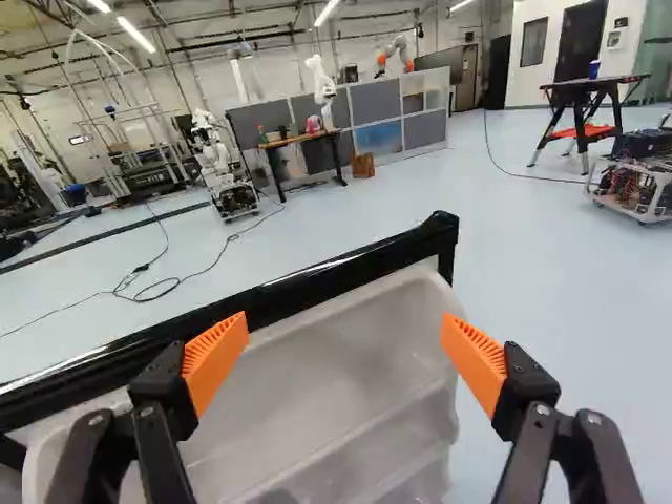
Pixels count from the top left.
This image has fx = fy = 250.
- farther from camera: pixel (296,106) than pixel (533,125)?
- nope
- Would you say pixel (475,324) lies more than 87 centimetres from where the camera is?
- yep
- How much extra depth does pixel (165,50) have over pixel (554,158) in cm? Spell it out.
- two hundred sixty-four centimetres
- So how far is pixel (496,269) from pixel (175,240) in cm? Spell it out.
- three hundred eight centimetres
